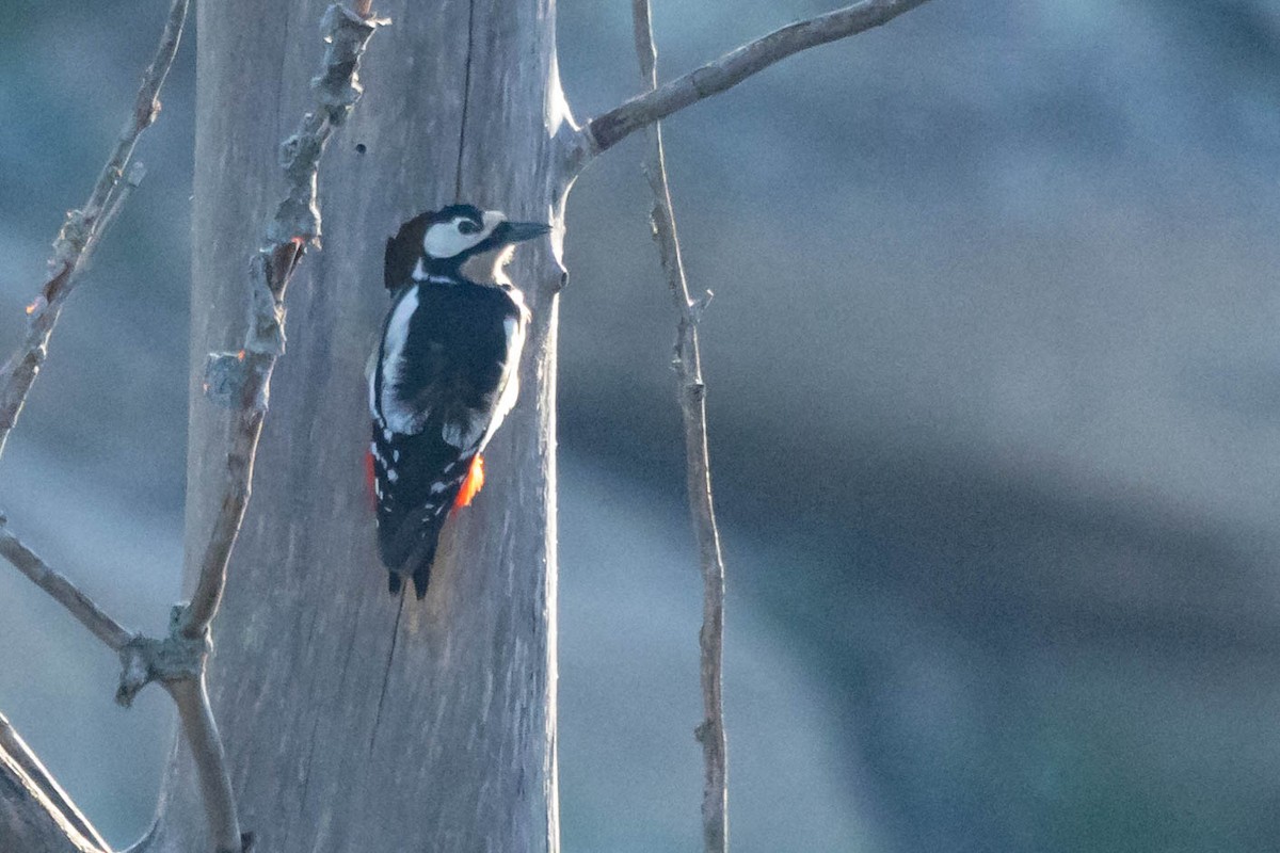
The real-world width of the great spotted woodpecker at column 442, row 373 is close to 0.3 ft.
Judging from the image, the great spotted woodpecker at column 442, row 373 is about 0.7 ft long.
